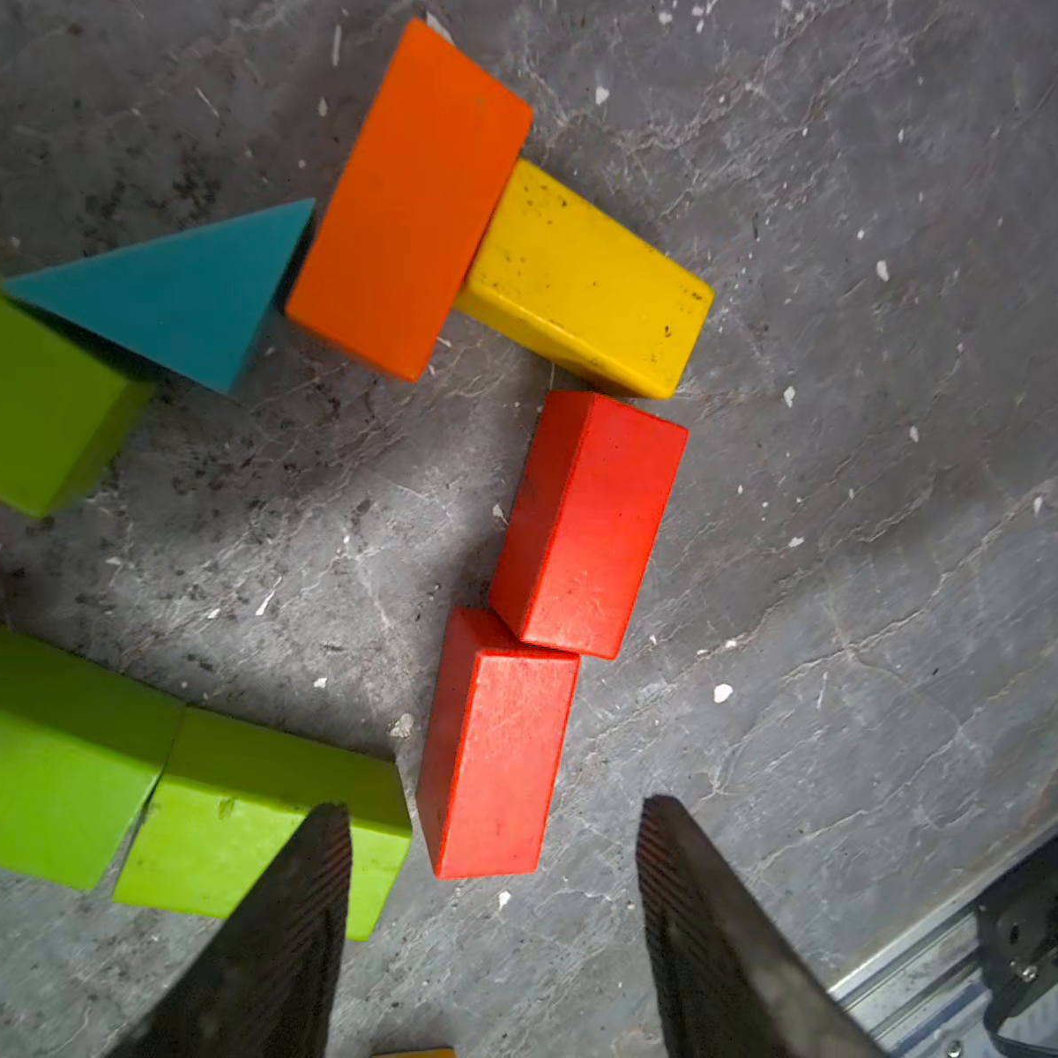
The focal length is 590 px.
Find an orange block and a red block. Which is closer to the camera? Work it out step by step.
Orange block: pixel (410, 211), depth ~ 11.9 cm
Red block: pixel (504, 685), depth ~ 14.8 cm
Depths: 11.9 < 14.8
Closer: orange block
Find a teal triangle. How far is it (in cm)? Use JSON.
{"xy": [181, 295], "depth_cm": 11.0}
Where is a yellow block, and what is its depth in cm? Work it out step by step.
Position in the image: (575, 288)
Edges: (486, 233), (694, 345)
Size in pixels = sqrt((694 - 486)**2 + (345 - 233)**2) = 236 px
Physical size ~ 5.7 cm
Distance = focal length * physical size / size in pixels = 590 * 5.7 / 236 = 14.2 cm
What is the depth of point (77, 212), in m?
0.126
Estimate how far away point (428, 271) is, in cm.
12.2
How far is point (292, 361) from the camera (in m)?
0.145
